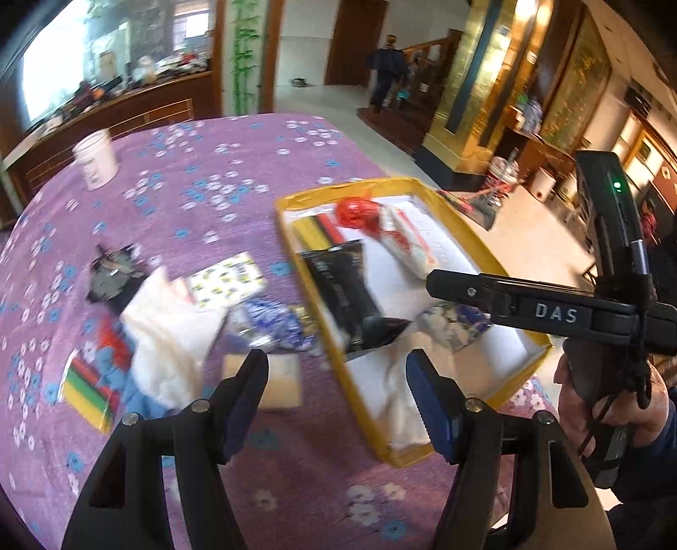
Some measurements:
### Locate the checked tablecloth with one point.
checked tablecloth not visible

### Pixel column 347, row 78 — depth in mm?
3694

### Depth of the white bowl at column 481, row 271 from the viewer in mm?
not in this picture

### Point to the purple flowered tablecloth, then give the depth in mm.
column 190, row 199, 347 millimeters

